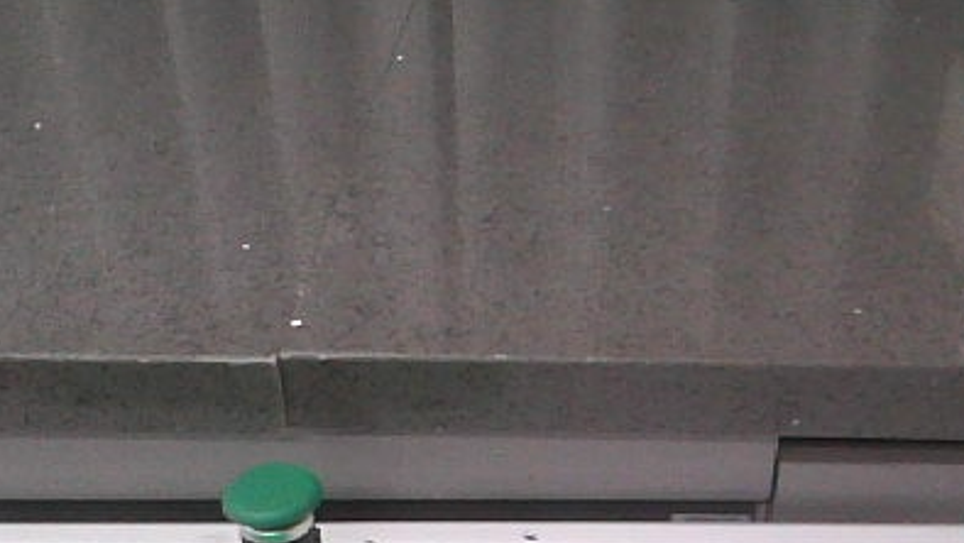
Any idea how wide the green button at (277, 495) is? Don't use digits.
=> thirty-seven millimetres
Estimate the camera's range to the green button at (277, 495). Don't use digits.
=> four hundred seventy millimetres
